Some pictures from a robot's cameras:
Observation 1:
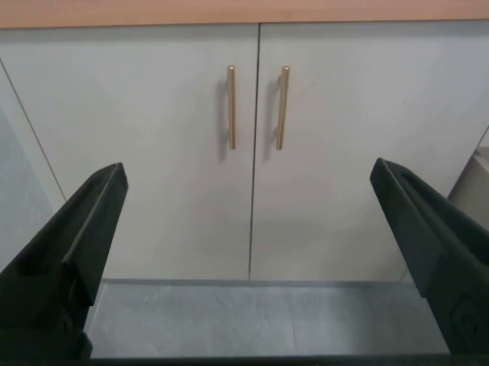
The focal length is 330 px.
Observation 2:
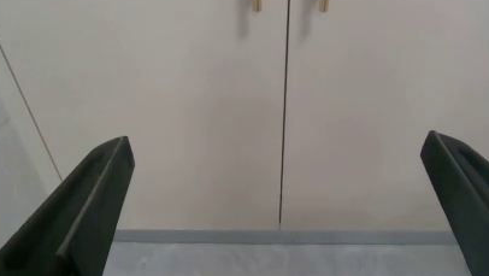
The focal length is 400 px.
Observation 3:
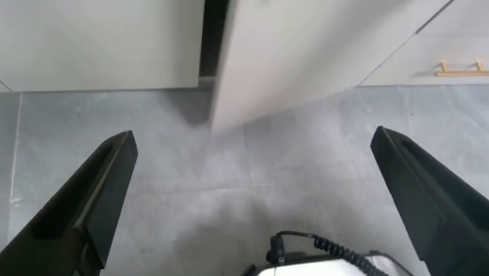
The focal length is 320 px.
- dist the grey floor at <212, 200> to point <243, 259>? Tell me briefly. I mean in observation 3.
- Roughly 6.2 inches in a straight line.
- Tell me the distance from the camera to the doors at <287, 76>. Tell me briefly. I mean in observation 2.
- Maybe 22.3 inches.
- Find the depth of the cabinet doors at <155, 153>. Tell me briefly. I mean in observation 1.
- Estimated at 24.0 inches.
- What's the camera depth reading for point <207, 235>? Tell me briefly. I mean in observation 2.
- 34.0 inches.
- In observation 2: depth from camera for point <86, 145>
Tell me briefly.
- The camera is 25.9 inches from point <86, 145>.
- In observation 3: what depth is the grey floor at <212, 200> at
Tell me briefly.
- Around 30.3 inches.
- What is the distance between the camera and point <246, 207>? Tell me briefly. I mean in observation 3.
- It's 30.6 inches away.
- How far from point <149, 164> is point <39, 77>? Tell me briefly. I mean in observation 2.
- 8.4 inches or so.
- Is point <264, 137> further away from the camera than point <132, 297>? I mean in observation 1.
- No
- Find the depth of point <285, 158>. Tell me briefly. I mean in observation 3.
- Maybe 32.9 inches.
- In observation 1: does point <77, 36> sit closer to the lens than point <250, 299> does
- Yes
